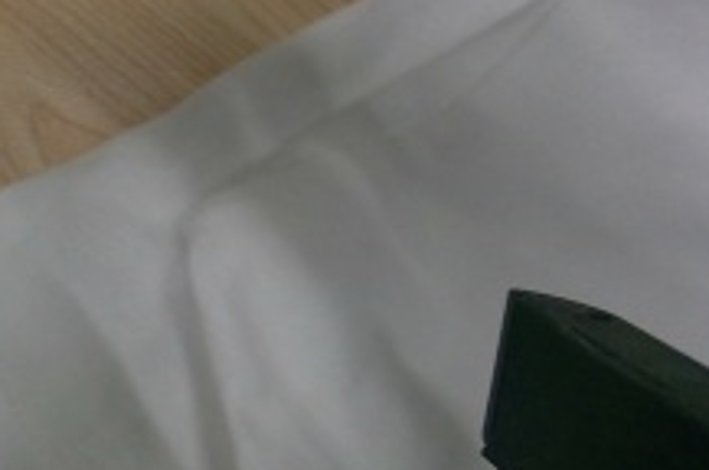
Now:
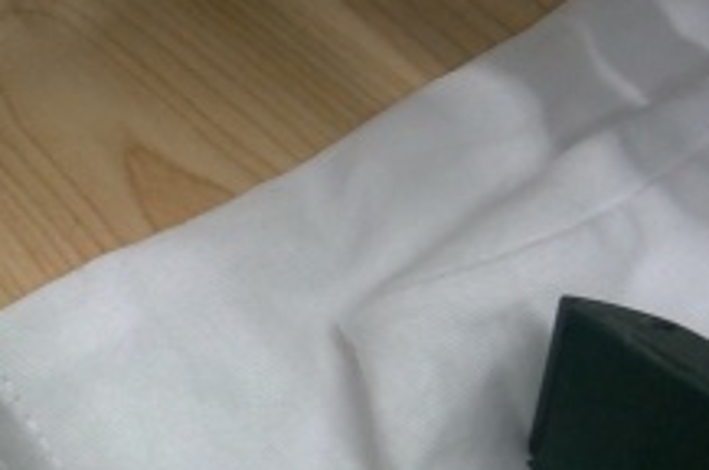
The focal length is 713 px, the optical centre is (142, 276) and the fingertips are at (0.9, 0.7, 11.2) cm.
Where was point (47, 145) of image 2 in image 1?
out of view
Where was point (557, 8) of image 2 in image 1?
out of view
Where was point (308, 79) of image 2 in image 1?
[180, 48]
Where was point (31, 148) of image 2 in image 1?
out of view
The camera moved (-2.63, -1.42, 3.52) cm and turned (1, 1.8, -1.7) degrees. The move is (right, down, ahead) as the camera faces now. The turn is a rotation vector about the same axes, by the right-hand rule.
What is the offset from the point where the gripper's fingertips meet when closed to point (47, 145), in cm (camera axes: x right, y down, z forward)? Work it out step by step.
Match in image 1: out of view, so can't triangulate
Depth ≈ 12.6 cm
Right of the camera = (x - centre x) * depth / focal length = (47 - 142) * 12.6 / 713 = -1.7 cm
Down from the camera = (y - centre y) * depth / focal length = (145 - 276) * 12.6 / 713 = -2.3 cm
Offset = (right, down, depth) - fingertips = (-1.7, -2.3, 12.6) - (0.9, 0.7, 11.2) = (-2.6, -3.0, 1.4) cm
Between the fingers? no
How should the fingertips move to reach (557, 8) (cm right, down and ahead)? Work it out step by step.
Match in image 1: out of view, so can't triangulate
Depth ≈ 13.8 cm
Right of the camera = (x - centre x) * depth / focal length = (557 - 142) * 13.8 / 713 = 8.0 cm
Down from the camera = (y - centre y) * depth / focal length = (8 - 276) * 13.8 / 713 = -5.2 cm
Offset = (right, down, depth) - fingertips = (8.0, -5.2, 13.8) - (0.9, 0.7, 11.2) = (7.1, -5.9, 2.6) cm
Between the fingers? no
